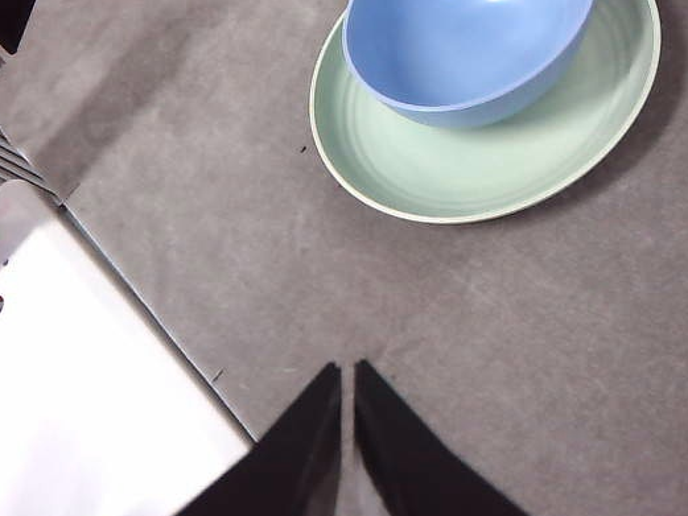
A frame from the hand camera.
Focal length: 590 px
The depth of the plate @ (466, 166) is 34.5 centimeters.
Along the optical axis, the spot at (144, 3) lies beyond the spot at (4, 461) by 11.2 centimeters.
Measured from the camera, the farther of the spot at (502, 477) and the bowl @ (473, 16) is the bowl @ (473, 16).
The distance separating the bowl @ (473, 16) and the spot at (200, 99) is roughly 21.6 centimeters.
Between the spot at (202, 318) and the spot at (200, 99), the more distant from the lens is the spot at (200, 99).
